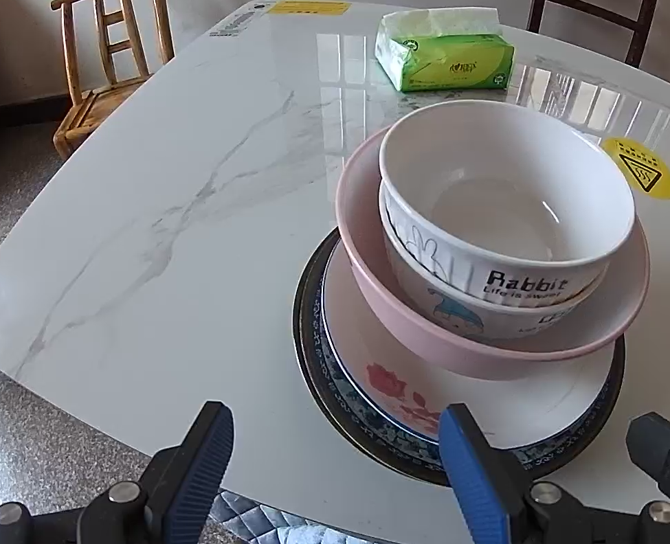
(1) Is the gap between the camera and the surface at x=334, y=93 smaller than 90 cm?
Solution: Yes.
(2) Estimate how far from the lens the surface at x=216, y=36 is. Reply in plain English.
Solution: The camera is 55.5 cm from the surface at x=216, y=36.
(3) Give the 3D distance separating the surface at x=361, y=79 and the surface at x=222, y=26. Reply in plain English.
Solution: Best guess: 30.9 cm.
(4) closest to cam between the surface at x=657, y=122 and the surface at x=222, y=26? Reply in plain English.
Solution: The surface at x=657, y=122 is closest.
